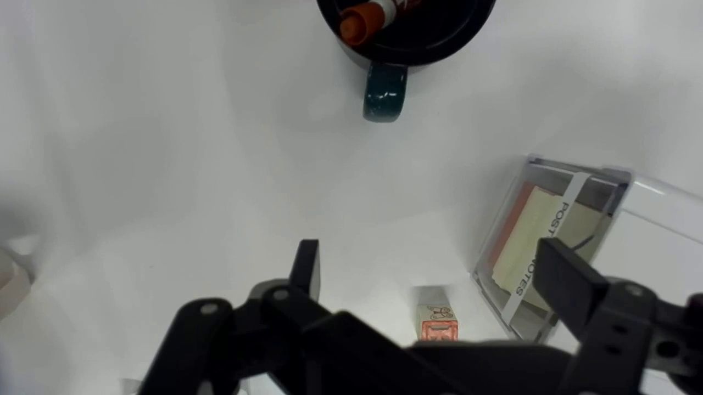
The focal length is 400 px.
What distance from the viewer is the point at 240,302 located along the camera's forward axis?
36.4cm

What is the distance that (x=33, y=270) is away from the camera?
1.179 feet

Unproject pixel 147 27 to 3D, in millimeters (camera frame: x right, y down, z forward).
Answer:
(-162, -136, 316)

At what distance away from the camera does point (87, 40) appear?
0.319 m

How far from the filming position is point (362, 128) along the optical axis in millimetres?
330

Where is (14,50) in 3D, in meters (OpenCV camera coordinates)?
(-0.272, -0.120, 0.322)

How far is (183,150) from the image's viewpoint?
336mm

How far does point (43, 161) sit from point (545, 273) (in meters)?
0.387

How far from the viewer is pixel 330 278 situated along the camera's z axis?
1.176 ft

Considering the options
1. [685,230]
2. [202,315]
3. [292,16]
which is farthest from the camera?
[292,16]

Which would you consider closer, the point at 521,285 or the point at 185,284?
the point at 521,285

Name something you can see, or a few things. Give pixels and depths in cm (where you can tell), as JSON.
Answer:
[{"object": "clear plastic note box", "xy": [541, 216]}, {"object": "small cream-and-red cube", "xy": [437, 326], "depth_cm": 33.0}]

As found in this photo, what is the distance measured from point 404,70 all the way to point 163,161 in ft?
0.711

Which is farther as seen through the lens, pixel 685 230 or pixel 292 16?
pixel 292 16

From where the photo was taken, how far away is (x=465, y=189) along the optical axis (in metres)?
0.339

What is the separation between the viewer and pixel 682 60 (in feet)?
1.031

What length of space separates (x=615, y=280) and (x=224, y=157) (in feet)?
0.953

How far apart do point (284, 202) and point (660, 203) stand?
0.256 meters
